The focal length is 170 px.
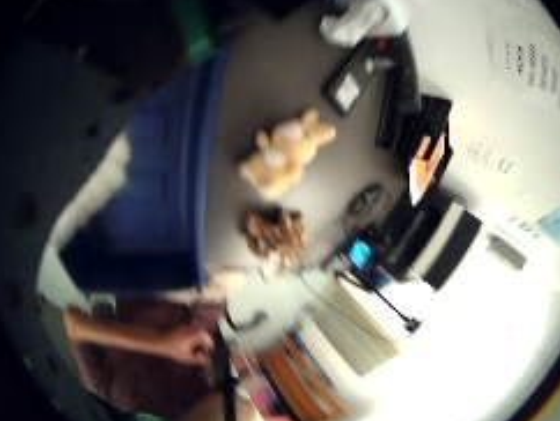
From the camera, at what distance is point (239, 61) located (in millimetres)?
192

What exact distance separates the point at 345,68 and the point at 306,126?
148 millimetres

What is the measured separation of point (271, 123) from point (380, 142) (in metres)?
0.324

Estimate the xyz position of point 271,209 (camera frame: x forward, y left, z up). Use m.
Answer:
(0.357, 0.017, 0.002)

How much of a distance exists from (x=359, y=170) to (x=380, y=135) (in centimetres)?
11.2

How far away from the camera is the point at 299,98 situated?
262 mm

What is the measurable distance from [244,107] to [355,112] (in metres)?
0.259

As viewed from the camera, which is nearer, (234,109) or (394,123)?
(234,109)

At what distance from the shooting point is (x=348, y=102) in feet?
0.948

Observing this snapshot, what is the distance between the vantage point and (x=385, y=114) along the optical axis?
36.3 cm

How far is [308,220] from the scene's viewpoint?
0.423 meters

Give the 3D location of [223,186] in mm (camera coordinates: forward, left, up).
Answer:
(285, 96, 39)

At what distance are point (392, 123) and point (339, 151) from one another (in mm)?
199

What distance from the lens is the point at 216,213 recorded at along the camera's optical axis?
305 mm

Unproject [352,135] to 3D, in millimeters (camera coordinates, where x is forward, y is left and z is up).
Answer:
(363, -172, 173)

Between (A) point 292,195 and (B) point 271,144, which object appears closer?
(B) point 271,144

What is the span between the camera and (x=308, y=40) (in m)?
0.209

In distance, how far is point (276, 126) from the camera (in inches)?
10.61

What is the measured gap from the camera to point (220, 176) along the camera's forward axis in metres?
0.276

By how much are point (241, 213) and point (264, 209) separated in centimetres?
4.7
